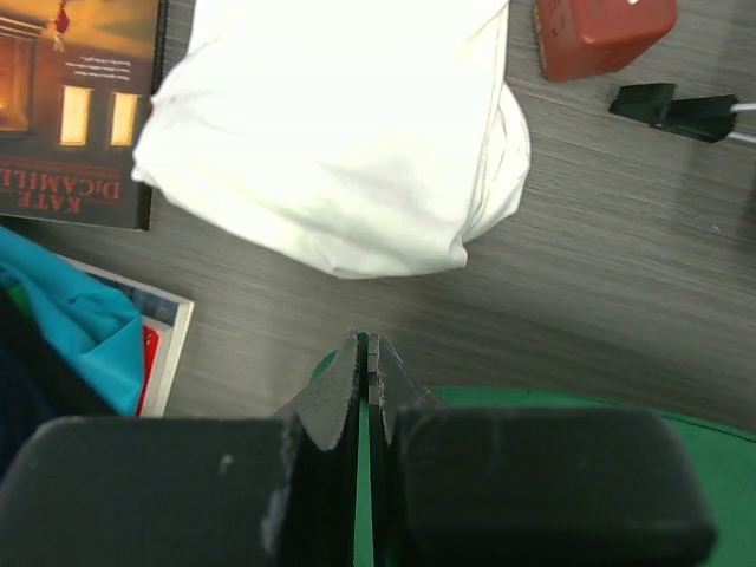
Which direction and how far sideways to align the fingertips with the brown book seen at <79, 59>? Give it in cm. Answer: left by 20.1
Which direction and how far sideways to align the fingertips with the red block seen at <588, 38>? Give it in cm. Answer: right by 12.0
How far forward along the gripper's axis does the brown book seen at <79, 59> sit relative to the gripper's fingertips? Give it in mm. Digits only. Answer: 243
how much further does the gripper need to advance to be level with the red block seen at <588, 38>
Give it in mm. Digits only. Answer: 182
